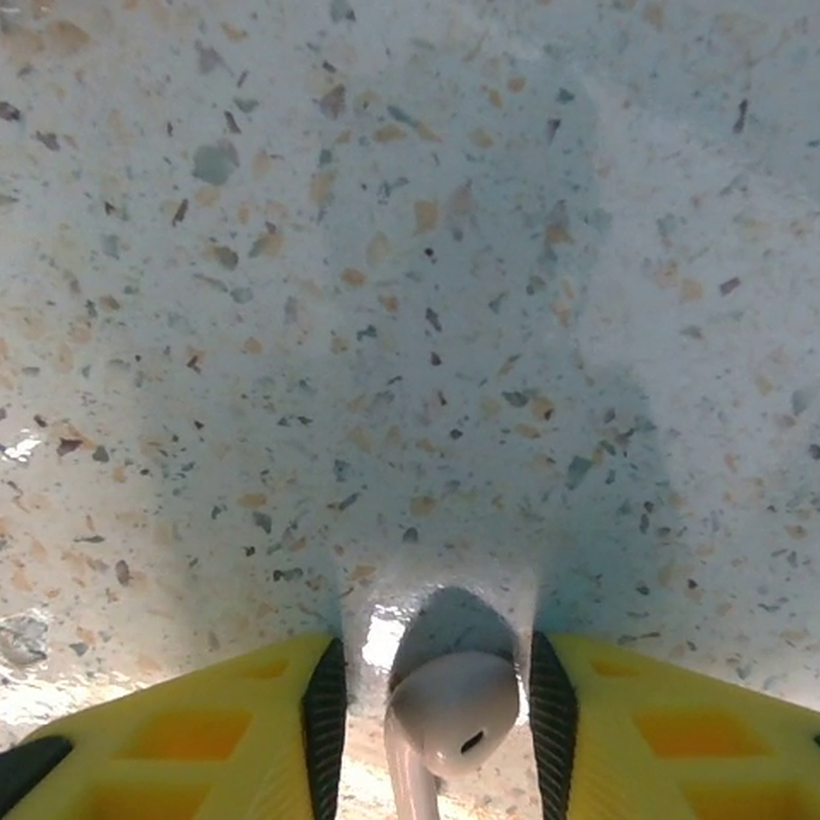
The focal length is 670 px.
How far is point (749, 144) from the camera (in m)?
0.070
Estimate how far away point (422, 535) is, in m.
0.086
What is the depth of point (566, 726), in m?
0.071
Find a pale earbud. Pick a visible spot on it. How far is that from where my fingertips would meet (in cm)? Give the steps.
Where the fingertips would meet: pixel (436, 665), depth ≈ 9.3 cm
Pale earbud: pixel (451, 709), depth ≈ 8.3 cm
Forward = object depth − fingertip depth = 8.3 − 9.3 = -1.0 cm
Right of the fingertips ≈ 0.2 cm
Down from the fingertips ≈ 0.2 cm
Total distance = √(forward² + right² + down²) = √((-1.0)² + 0.2² + 0.2²) = 1.0 cm
